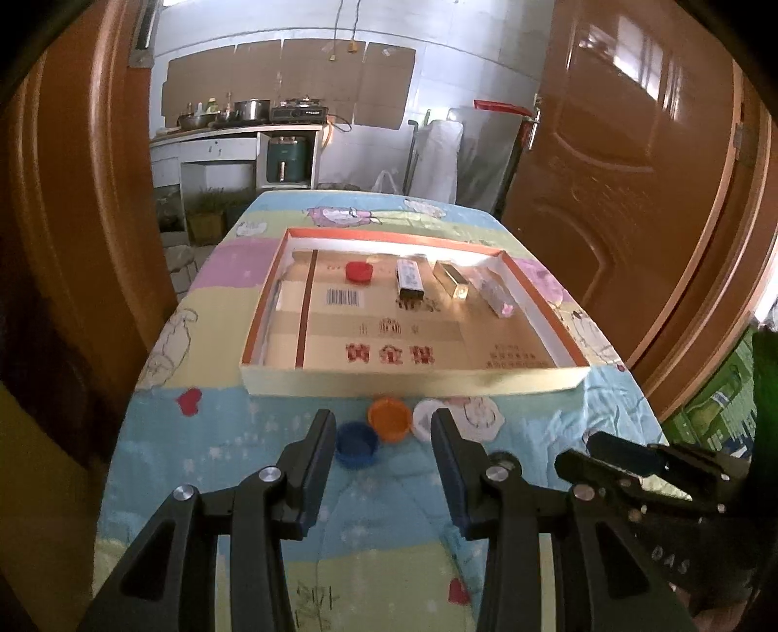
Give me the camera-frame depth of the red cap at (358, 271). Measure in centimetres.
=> The depth is 31.3 centimetres.
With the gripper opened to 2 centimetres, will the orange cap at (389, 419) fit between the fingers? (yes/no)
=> No.
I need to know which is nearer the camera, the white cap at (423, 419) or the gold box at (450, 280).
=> the white cap
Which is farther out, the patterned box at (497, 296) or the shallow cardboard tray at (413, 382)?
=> The patterned box, it's more distant.
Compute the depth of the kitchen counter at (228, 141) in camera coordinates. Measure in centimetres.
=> 117.0 centimetres from the camera.
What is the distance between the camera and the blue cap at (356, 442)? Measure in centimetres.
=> 18.3 centimetres from the camera.
